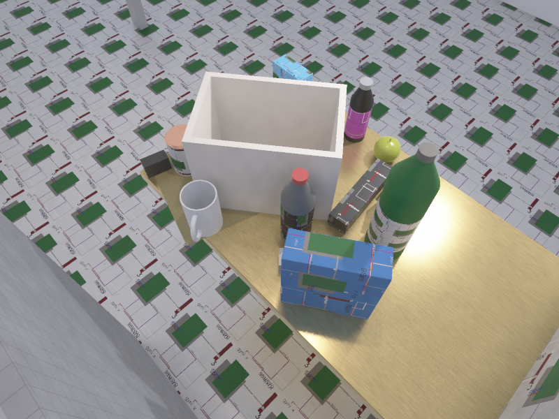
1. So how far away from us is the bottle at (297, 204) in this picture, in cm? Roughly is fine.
76
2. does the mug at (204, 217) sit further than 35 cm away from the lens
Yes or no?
yes
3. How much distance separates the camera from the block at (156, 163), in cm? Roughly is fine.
96
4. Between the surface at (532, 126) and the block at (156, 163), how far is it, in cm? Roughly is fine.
207
